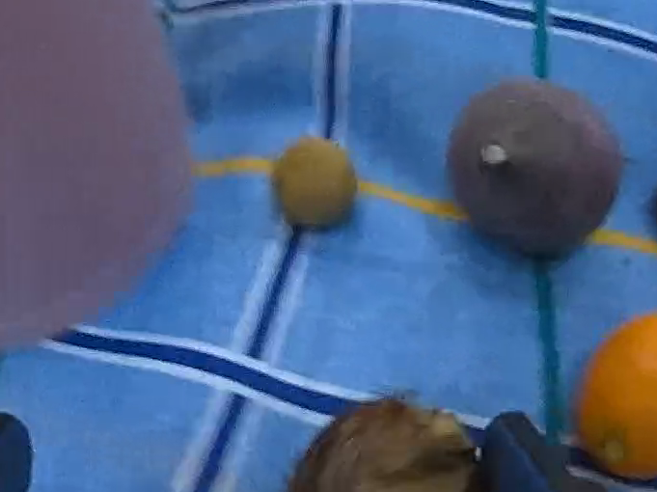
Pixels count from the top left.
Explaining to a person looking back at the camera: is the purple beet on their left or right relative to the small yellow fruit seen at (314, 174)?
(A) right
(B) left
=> B
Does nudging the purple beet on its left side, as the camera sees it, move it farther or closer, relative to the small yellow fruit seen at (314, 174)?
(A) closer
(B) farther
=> B
